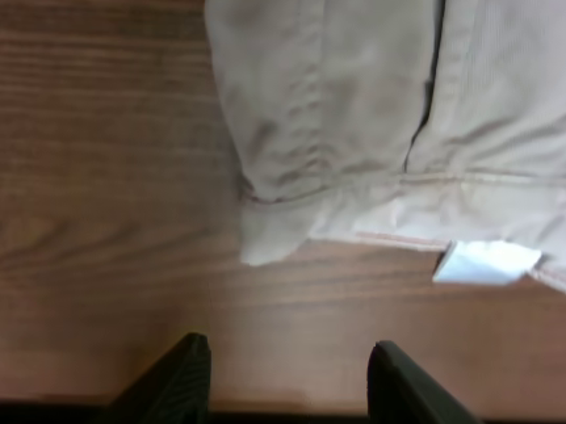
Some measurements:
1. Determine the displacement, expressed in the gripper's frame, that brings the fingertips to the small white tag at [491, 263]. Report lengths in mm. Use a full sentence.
Measured from the fingertips in gripper coordinates, the small white tag at [491, 263] lies 88 mm to the right, 33 mm down and 87 mm forward.
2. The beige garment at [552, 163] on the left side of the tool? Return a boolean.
False
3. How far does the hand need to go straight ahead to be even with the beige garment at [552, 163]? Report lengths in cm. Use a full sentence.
For the fingertips to be even with the beige garment at [552, 163], the arm must advance 6.4 cm.
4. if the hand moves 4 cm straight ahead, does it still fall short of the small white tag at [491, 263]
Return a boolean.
True
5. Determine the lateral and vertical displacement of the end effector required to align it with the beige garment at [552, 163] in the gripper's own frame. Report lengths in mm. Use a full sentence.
To line the gripper up with the beige garment at [552, 163] in its own frame, it should move 88 mm to the right and 23 mm up.
